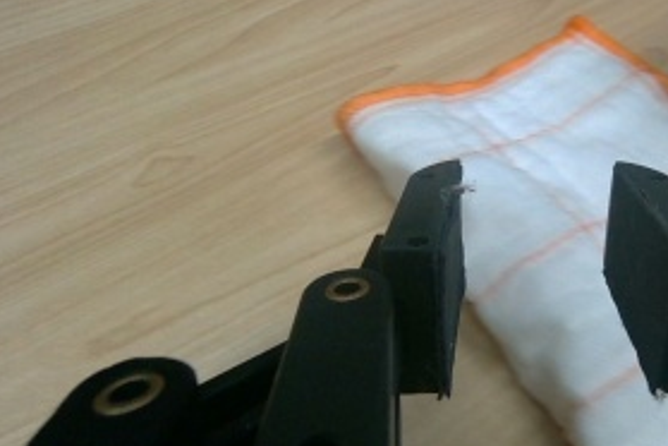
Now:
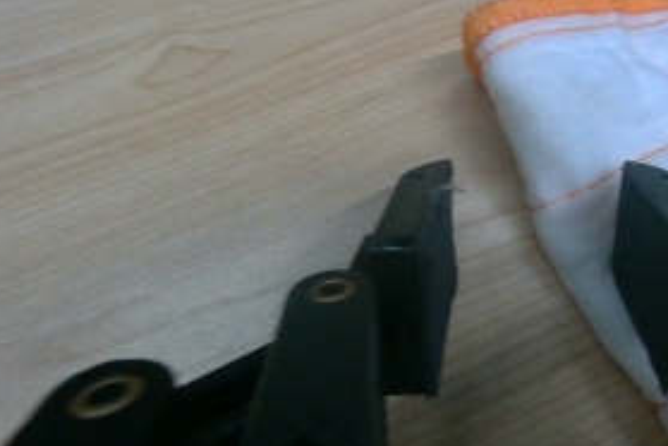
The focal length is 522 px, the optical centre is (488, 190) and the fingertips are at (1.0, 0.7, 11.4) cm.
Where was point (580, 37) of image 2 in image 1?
[412, 113]
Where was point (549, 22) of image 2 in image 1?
[386, 104]
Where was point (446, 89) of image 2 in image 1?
[336, 159]
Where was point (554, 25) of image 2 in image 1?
[394, 109]
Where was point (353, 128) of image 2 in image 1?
[278, 191]
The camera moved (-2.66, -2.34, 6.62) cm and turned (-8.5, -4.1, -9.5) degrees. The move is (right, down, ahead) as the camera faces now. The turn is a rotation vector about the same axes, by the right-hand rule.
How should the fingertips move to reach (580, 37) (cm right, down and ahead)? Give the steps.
In image 1: (412, 113)
Lens distortion: small
With the camera's turn undone = (412, 113) rotated by (8.5, 4.1, 9.5) degrees = (468, 24)
Shift in x = 468 - 580 = -112 px
Pixels from centre = 468 - 488 = -20 px
Depth = (focal length * move right - pixels from centre * move ahead) / shift = (522 * (-2.66) - (-20) * 6.62) / (-112) = (-1388.52 - (-132.4)) / (-112) = -1256.12 / (-112) = 11.2 cm
Right of the camera = (x - centre x) * depth / focal length = (580 - 488) * 11.2 / 522 = 2.0 cm
Down from the camera = (y - centre y) * depth / focal length = (37 - 190) * 11.2 / 522 = -3.3 cm
From the fingertips = (right, down, depth) - fingertips = (2.0, -3.3, 11.2) - (1.0, 0.7, 11.4) = (1.0, -4.0, -0.2) cm
Between the fingers? no
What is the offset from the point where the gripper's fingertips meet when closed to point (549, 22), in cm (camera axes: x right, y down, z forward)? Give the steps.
In image 1: (386, 104)
Lens distortion: small
With the camera's turn undone = (386, 104) rotated by (8.5, 4.1, 9.5) degrees = (444, 10)
Shift in x = 444 - 549 = -105 px
Pixels from centre = 444 - 488 = -44 px
Depth = (focal length * move right - pixels from centre * move ahead) / shift = (522 * (-2.66) - (-44) * 6.62) / (-105) = (-1388.52 - (-291.28)) / (-105) = -1097.24 / (-105) = 10.4 cm
Right of the camera = (x - centre x) * depth / focal length = (549 - 488) * 10.4 / 522 = 1.2 cm
Down from the camera = (y - centre y) * depth / focal length = (22 - 190) * 10.4 / 522 = -3.3 cm
From the fingertips = (right, down, depth) - fingertips = (1.2, -3.3, 10.4) - (1.0, 0.7, 11.4) = (0.2, -4.0, -1.0) cm
Between the fingers? no
